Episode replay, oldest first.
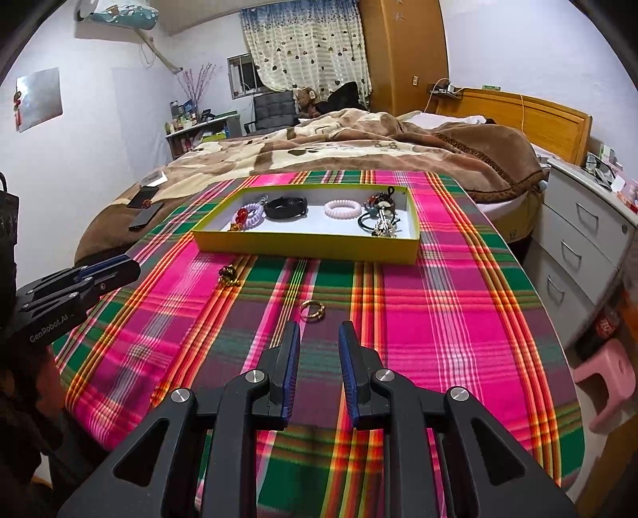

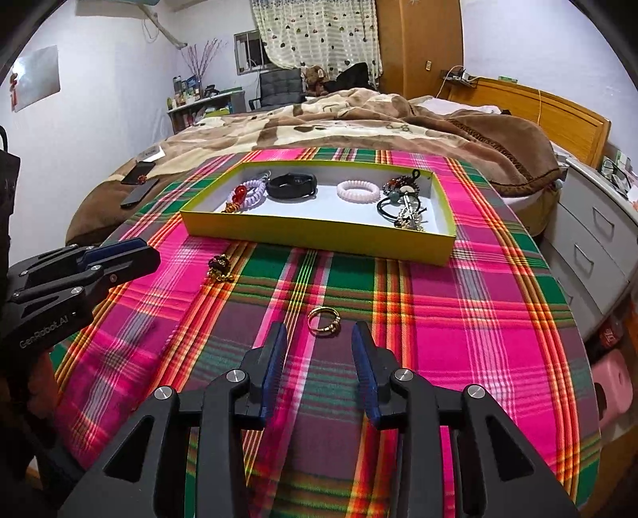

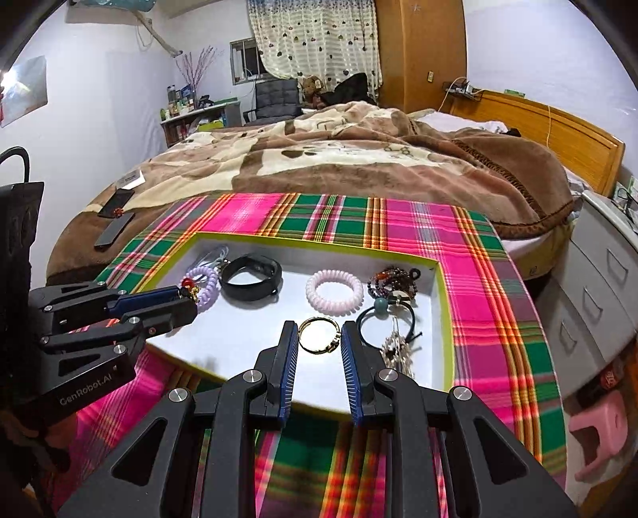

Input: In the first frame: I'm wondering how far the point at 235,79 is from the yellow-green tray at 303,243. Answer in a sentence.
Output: The direct distance between the yellow-green tray at 303,243 and the point at 235,79 works out to 116.3 inches.
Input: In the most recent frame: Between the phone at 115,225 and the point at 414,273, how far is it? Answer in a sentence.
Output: Taking depth into account, the point at 414,273 and the phone at 115,225 are 29.3 inches apart.
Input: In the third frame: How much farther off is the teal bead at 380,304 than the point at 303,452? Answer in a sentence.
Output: Depth-wise, the teal bead at 380,304 exceeds the point at 303,452 by 3.1 inches.
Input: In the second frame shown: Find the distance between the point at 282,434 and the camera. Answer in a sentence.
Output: The camera is separated from the point at 282,434 by 4.4 inches.
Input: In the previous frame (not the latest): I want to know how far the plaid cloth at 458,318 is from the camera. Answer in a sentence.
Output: The camera sees the plaid cloth at 458,318 at a depth of 6.3 inches.
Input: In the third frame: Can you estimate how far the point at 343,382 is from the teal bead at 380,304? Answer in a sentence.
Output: In the real scene, the teal bead at 380,304 and the point at 343,382 are separated by 3.0 inches, point to point.
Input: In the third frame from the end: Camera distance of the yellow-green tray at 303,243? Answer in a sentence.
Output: The range from the camera to the yellow-green tray at 303,243 is 10.4 inches.
